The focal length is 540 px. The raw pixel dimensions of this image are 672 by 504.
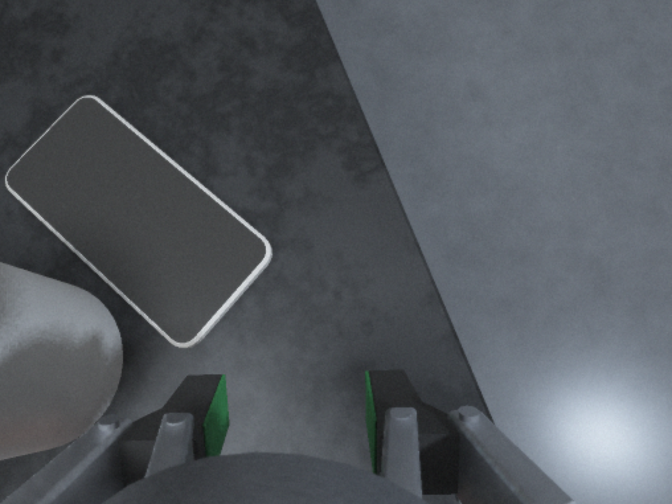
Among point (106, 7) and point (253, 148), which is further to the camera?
point (106, 7)

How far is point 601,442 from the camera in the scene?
878 millimetres

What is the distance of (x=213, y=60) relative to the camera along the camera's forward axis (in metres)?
0.316

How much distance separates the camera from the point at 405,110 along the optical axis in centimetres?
102.9

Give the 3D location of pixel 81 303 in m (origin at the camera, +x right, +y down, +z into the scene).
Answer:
(-0.123, 0.025, 0.257)

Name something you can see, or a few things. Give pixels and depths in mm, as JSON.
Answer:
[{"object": "mug", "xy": [16, 364], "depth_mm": 193}, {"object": "phone", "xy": [139, 221], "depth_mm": 287}]

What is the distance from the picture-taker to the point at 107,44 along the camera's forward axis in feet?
1.059

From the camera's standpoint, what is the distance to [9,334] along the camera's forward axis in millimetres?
190

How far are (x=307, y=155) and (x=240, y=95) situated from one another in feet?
0.179

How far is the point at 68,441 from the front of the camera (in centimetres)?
26.6

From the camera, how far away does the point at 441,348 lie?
271 mm

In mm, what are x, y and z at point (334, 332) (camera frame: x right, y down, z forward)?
(-1, 41, 276)

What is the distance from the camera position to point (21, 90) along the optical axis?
1.046ft

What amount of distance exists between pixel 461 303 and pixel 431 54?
48.4 cm

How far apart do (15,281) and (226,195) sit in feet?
0.383

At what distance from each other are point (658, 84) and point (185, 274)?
1043 mm
